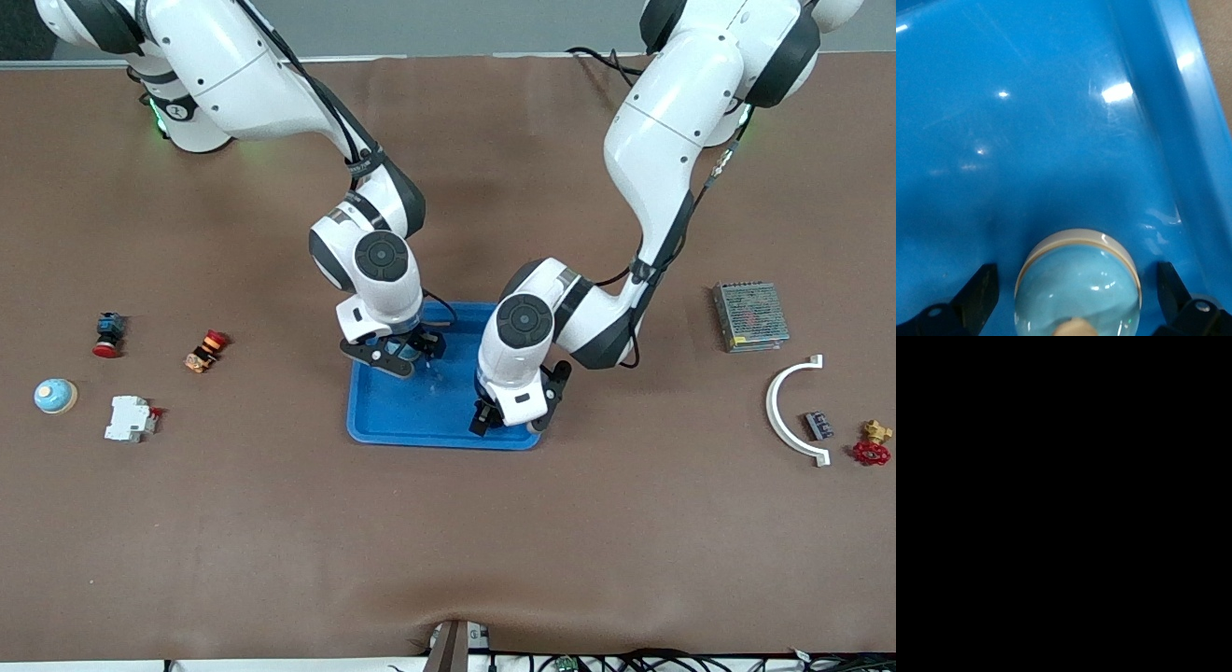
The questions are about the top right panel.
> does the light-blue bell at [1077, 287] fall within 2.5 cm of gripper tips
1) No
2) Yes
1
